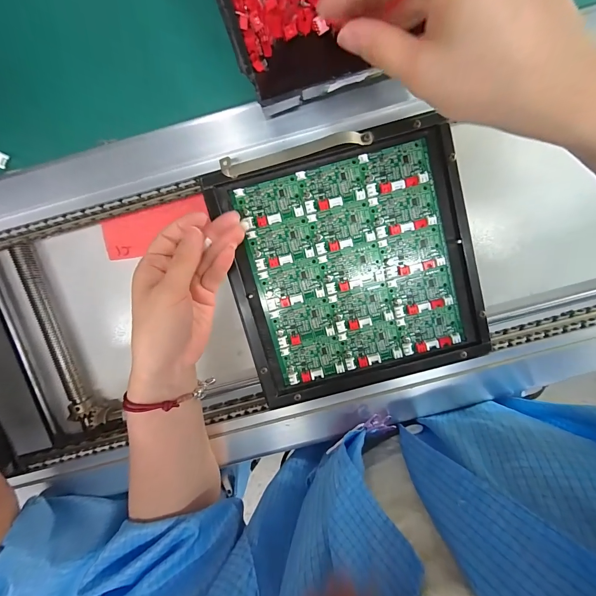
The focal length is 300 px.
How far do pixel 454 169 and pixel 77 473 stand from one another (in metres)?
0.48

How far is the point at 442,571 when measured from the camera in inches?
6.59

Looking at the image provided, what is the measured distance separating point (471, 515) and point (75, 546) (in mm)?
308

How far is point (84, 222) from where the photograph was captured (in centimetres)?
31.2

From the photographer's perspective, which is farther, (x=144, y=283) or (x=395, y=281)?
(x=395, y=281)

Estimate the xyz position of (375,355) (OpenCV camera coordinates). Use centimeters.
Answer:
(8.0, 5.7, 29.6)

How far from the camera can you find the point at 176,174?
28.2cm

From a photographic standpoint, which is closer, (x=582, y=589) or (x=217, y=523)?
(x=582, y=589)

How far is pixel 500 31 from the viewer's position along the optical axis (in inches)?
4.30

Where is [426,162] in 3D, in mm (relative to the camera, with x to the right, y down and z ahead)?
(119, -124, 264)

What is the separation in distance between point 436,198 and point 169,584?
0.38 metres

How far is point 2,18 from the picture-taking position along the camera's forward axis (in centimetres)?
26.1

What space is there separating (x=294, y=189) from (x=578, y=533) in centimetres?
29.9

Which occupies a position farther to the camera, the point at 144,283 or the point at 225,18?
the point at 144,283

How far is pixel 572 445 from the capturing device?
183 mm

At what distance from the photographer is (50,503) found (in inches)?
11.23

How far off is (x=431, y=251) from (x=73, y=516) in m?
0.41

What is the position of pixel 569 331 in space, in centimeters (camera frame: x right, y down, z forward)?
(27.5, 3.3, 28.6)

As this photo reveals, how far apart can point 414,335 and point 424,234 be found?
0.325ft

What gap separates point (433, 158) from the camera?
0.860ft

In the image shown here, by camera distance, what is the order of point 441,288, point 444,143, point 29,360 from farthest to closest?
point 29,360 > point 441,288 > point 444,143

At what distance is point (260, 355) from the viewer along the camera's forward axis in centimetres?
29.4

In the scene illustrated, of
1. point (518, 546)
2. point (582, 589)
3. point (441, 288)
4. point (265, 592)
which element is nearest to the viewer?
point (582, 589)
